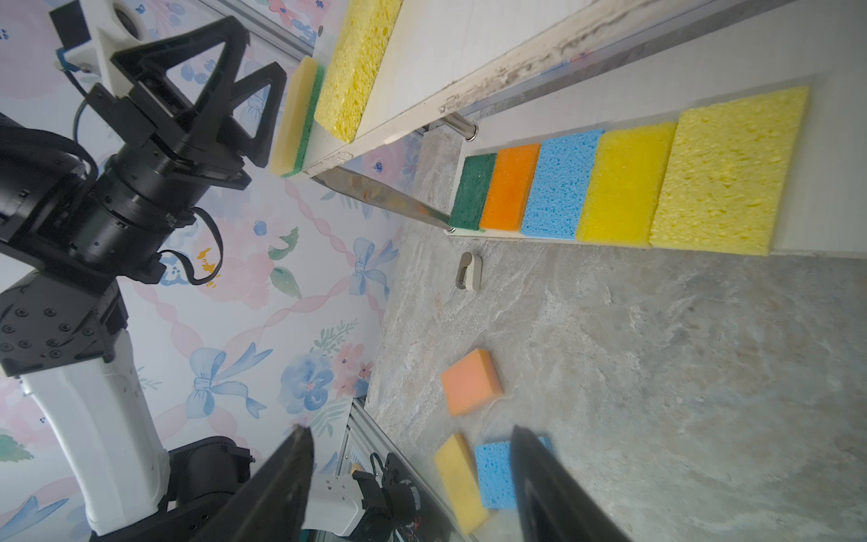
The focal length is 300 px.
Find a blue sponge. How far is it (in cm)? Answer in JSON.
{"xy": [567, 155], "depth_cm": 37.6}
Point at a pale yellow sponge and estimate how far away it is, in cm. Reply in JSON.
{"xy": [736, 138], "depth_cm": 25.5}
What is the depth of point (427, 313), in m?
0.663
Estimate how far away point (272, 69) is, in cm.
25.6
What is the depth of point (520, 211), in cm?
41.4
